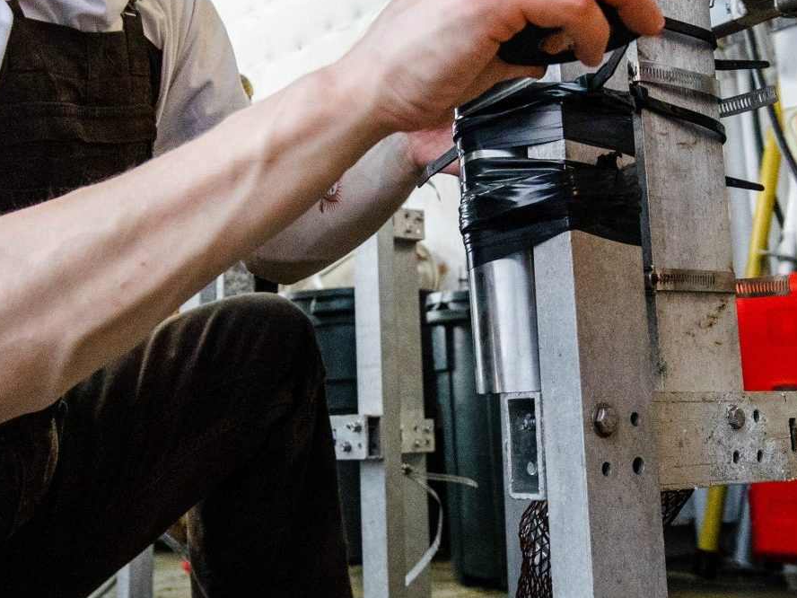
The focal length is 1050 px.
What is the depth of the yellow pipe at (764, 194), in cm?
263.3
